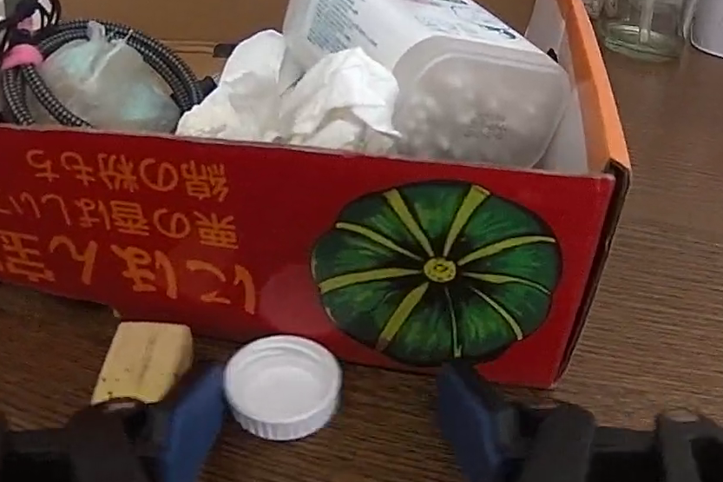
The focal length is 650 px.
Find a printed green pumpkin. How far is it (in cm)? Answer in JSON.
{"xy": [429, 274], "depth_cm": 15.1}
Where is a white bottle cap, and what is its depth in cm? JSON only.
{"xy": [279, 380], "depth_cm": 15.8}
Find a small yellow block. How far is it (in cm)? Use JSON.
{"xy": [145, 360], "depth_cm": 16.5}
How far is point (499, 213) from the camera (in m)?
0.136
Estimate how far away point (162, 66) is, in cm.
26.5
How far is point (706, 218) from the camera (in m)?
0.234
